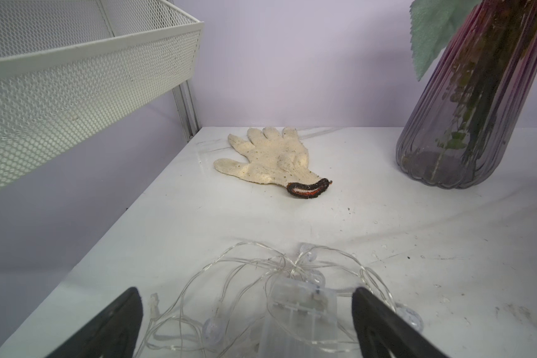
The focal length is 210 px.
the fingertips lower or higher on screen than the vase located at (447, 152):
lower
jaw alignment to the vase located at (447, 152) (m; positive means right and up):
0.226, 0.007
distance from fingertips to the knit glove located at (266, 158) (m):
0.268
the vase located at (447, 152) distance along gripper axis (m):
0.165
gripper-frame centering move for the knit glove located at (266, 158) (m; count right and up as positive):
0.027, -0.038
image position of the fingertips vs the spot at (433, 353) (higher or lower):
higher
